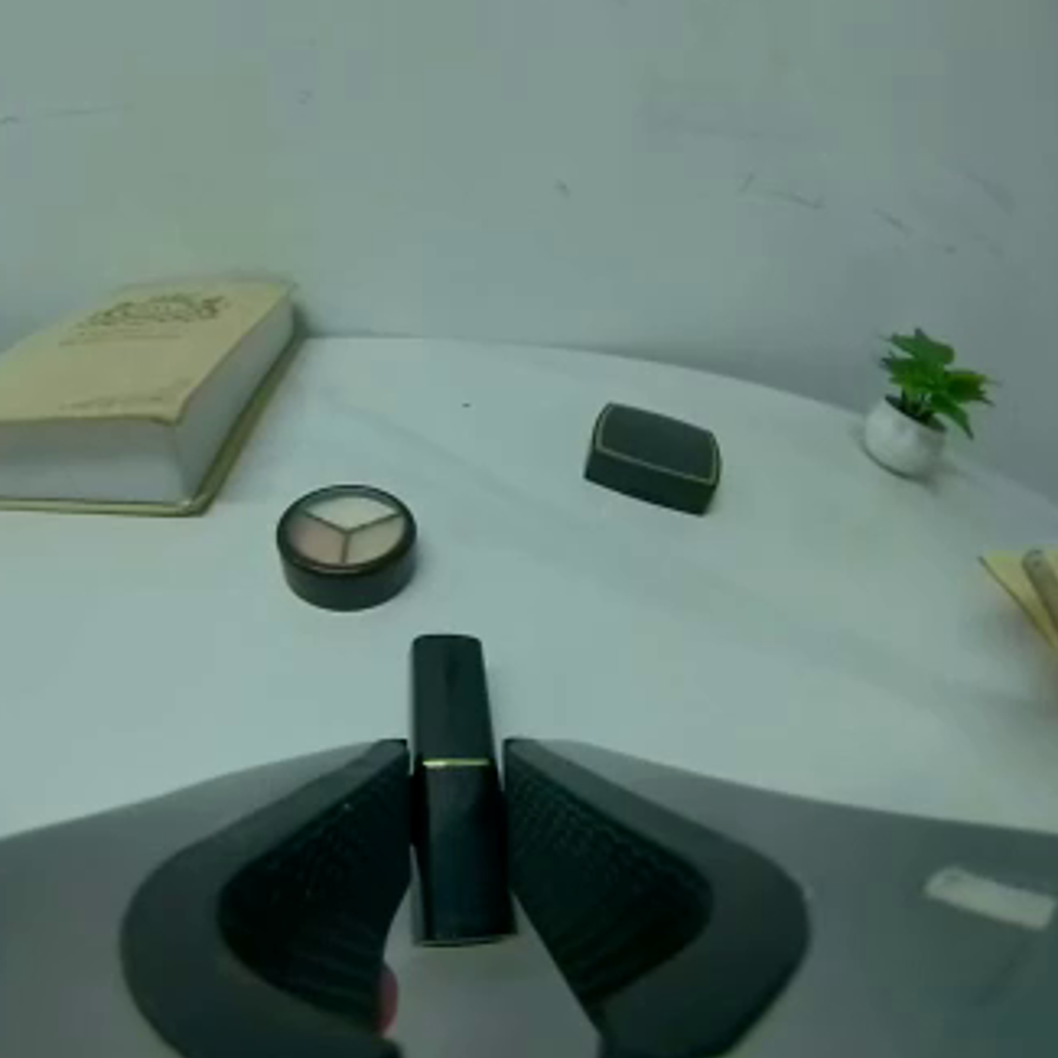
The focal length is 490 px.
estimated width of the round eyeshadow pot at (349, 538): 47 millimetres.
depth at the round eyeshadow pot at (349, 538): 168 millimetres.
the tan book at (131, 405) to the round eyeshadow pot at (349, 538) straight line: 103 millimetres.
